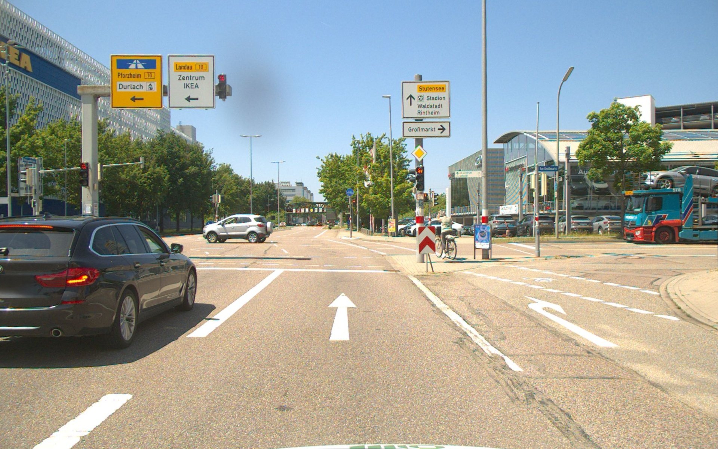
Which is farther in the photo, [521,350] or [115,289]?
[521,350]

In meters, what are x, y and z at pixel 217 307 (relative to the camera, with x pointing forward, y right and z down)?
(10.37, -2.54, 1.41)

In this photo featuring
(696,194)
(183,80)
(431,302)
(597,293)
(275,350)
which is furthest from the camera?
(696,194)

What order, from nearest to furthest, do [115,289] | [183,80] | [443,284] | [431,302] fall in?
[115,289], [431,302], [443,284], [183,80]

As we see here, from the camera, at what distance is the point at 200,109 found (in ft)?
69.7

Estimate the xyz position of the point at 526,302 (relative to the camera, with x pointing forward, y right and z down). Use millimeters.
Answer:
(11678, 3128, 1501)

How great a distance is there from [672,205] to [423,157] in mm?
18432

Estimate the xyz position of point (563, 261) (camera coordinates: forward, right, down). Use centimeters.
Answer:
(2150, 706, 138)

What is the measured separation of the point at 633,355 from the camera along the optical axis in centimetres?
730

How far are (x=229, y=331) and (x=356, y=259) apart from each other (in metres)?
14.2

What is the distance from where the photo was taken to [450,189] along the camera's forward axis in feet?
187

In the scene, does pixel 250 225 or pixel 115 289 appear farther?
pixel 250 225

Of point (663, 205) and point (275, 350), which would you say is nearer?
point (275, 350)

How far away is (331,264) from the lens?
2011 centimetres

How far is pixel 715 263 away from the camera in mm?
20759

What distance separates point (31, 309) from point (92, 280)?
60 cm

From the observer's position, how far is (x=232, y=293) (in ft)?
40.4

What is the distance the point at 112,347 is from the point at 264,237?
29.5m

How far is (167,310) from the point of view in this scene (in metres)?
8.81

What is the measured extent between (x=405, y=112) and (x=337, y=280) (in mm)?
8163

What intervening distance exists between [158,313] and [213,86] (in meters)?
14.3

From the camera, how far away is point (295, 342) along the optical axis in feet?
24.8

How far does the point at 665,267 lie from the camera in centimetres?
1920
